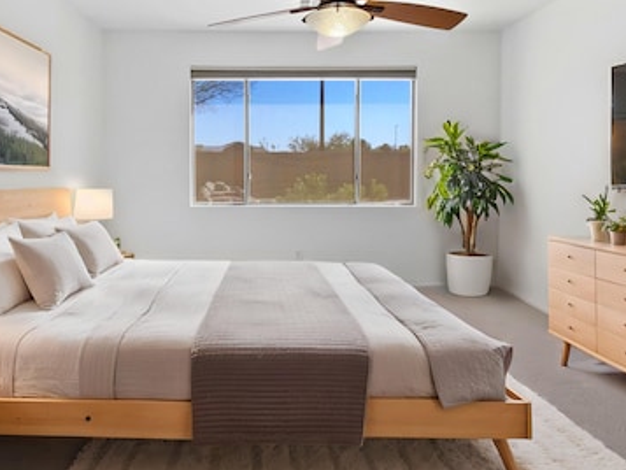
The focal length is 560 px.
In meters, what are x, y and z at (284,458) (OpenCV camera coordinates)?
(-0.13, 0.94, 2.54)

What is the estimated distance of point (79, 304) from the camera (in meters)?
2.81

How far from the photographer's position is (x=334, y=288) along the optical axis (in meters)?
3.30

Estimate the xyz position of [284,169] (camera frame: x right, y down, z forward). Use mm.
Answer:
(-304, -706, 5818)

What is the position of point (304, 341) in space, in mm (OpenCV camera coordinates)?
(-43, 419, 2343)

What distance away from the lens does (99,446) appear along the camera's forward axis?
8.48 feet

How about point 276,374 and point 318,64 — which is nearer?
point 276,374

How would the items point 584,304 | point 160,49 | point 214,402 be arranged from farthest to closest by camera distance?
point 160,49
point 584,304
point 214,402

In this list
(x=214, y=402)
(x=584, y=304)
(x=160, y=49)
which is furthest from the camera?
(x=160, y=49)

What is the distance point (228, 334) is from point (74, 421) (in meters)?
0.69

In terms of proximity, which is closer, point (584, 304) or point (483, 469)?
point (483, 469)

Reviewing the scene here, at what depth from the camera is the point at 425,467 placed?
2506mm

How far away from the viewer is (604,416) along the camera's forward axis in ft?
10.1

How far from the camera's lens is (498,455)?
261 centimetres

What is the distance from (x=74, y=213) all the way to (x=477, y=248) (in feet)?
12.9

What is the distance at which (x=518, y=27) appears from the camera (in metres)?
5.29

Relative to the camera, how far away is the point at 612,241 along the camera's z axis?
358 cm

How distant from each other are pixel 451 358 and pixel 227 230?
367cm

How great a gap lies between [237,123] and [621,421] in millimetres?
4092

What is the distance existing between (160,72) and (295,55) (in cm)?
138

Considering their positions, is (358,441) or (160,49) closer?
(358,441)

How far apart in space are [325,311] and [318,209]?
10.0ft

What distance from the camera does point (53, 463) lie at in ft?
8.04
